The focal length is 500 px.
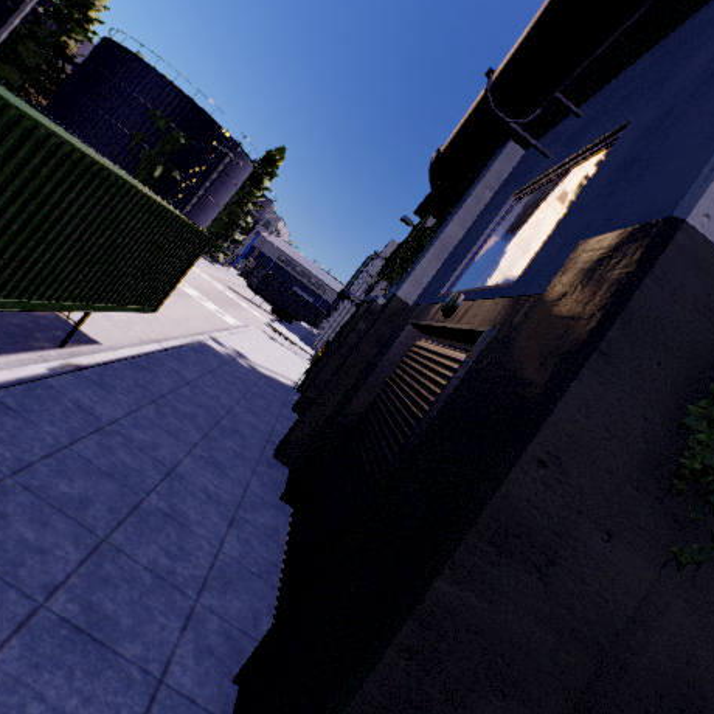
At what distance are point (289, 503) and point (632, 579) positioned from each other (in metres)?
8.64

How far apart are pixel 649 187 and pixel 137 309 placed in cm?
1112

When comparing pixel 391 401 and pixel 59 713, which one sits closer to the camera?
pixel 59 713

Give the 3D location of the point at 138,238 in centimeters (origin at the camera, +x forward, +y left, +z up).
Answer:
(910, 393, 221)

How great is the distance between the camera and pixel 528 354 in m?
2.83

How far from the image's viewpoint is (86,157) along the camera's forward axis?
20.2ft

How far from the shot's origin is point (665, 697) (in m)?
3.04

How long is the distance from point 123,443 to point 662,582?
7.57m

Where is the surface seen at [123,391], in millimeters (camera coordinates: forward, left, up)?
(9963, 4444, -590)

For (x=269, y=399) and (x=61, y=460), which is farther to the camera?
(x=269, y=399)

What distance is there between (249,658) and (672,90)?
755cm

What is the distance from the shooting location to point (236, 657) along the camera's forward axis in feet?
19.1

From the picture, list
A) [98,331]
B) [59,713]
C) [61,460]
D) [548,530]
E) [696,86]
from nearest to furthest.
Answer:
[548,530], [696,86], [59,713], [61,460], [98,331]

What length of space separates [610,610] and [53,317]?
41.3 feet

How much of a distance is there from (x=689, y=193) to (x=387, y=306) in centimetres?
998

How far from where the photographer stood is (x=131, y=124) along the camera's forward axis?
44646mm

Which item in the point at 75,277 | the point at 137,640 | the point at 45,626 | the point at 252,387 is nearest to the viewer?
the point at 45,626

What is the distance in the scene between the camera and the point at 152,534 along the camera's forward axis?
22.0ft

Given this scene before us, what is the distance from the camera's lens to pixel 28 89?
45.5m

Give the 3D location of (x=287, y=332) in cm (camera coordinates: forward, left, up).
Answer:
(4625, 623, 251)

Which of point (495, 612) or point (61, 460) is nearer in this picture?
point (495, 612)

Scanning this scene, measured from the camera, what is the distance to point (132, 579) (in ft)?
19.0

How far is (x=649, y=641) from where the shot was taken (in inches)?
118
